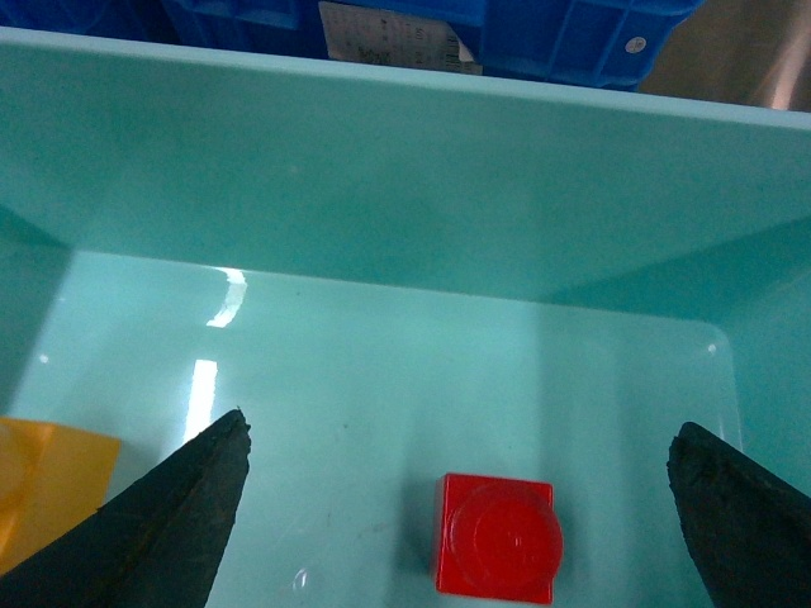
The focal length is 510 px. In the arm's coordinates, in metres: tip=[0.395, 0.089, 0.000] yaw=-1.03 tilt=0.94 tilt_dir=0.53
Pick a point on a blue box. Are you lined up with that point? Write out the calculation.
Blue box: pixel (379, 166)
Going straight down, the gripper lands at: (439, 475)
Error right in the picture: about -0.020 m
Error up in the picture: about 0.074 m
Picture right, in the arm's axes = (cos(yaw), sin(yaw)) = (cos(-1.03), sin(-1.03)) = (0.515, -0.857)
Picture up, in the arm's axes = (-sin(yaw), cos(yaw)) = (0.857, 0.515)
Move = error right * picture right + error up * picture up = -0.020 * (0.515, -0.857) + 0.074 * (0.857, 0.515) = (0.053, 0.055) m
Goal = tip + move = (0.395, 0.089) + (0.053, 0.055) = (0.448, 0.144) m
Length of the move = sqrt(0.053^2 + 0.055^2) = 0.076 m
Lined up (within 0.02 m)? 0.076 >= 0.02, so no
